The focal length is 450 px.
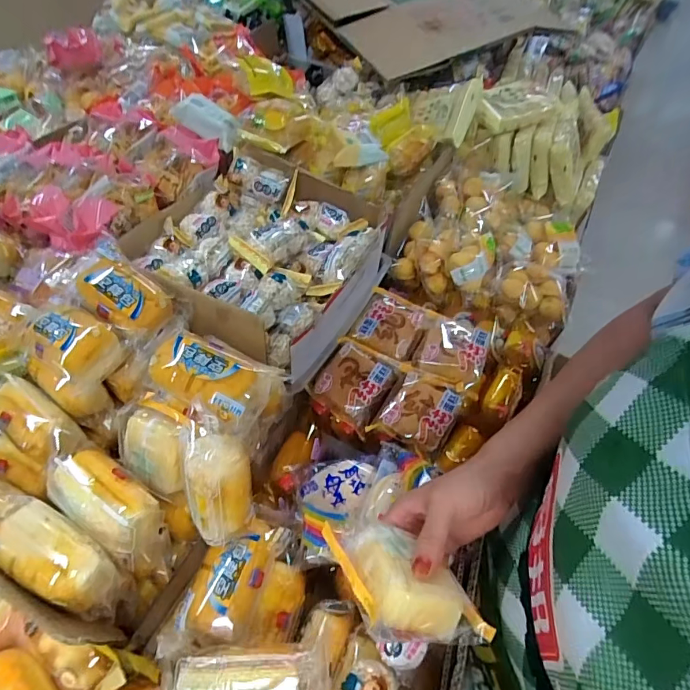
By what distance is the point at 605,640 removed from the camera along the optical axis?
221 mm

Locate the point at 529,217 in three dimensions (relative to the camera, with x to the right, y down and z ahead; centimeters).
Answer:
(33.5, -23.1, 82.2)

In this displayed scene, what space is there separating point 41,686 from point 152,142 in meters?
0.69

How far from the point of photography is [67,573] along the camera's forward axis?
352 mm

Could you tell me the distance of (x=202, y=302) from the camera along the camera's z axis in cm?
50.5

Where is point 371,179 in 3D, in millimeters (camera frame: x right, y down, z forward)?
(40, -244, 669)

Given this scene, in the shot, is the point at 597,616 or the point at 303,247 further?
the point at 303,247

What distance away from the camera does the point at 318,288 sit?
23.58 inches

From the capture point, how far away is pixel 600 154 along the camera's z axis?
95.0cm

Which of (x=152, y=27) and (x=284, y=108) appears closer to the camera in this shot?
(x=284, y=108)

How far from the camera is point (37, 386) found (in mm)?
489

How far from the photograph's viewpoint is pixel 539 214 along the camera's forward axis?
83.1 cm

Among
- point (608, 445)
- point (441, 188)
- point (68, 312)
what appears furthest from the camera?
point (441, 188)

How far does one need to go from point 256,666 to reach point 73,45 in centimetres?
96.0

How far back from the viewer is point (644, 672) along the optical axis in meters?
0.20

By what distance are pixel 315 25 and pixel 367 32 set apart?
22.5cm

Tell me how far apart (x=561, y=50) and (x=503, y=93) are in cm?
59.7

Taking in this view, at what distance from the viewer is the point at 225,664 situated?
360mm

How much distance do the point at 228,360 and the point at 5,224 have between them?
1.421 ft

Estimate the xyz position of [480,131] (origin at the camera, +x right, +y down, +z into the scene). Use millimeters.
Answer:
(238, -375, 797)

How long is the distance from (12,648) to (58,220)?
1.494 ft

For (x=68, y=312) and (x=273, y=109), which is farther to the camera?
(x=273, y=109)

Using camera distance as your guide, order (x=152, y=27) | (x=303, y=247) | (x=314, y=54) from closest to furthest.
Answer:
(x=303, y=247) → (x=152, y=27) → (x=314, y=54)
